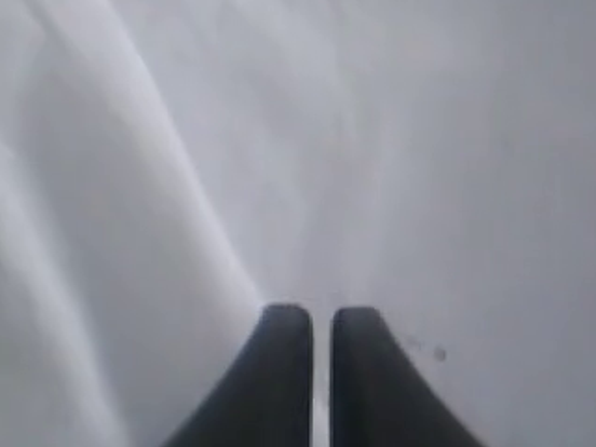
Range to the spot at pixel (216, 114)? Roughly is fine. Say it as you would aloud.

Two hundred twenty millimetres

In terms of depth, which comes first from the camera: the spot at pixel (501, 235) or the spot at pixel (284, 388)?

The spot at pixel (284, 388)

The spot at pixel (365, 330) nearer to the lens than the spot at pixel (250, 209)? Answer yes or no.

Yes

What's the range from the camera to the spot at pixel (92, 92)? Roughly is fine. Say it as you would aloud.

Two hundred two millimetres

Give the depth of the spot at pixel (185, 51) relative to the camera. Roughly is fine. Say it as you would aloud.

Two hundred nineteen millimetres

